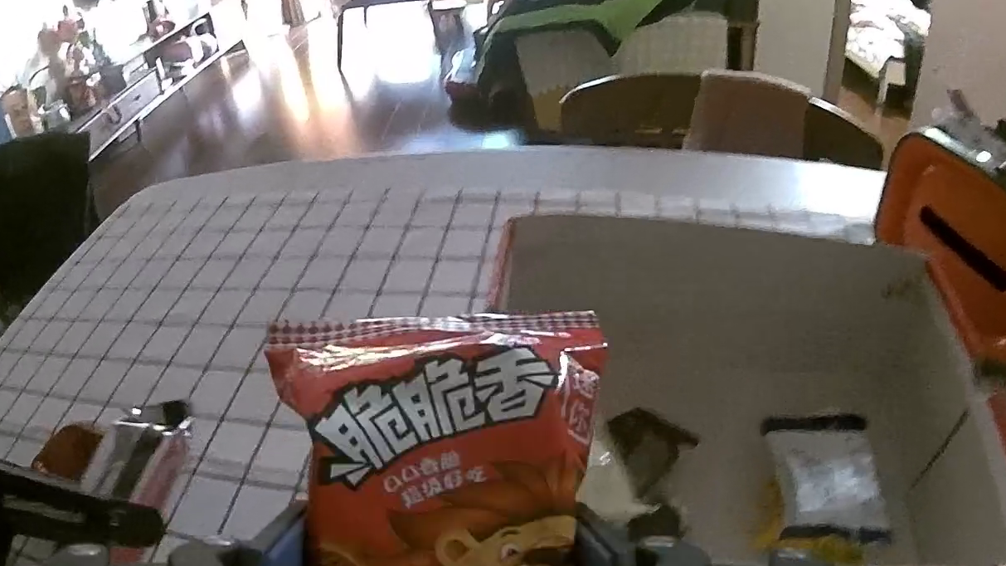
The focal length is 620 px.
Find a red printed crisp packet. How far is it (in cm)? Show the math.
Location: (447, 469)
Edge pixels: (310, 492), (580, 480)
Size in pixels = sqrt((580 - 310)^2 + (492 - 480)^2) = 270 px
True size ≈ 5.9 cm
Distance = focal length * true size / size in pixels = 620 * 5.9 / 270 = 13.5 cm
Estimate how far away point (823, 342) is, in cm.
35.5
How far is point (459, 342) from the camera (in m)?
0.144
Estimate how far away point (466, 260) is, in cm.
51.2
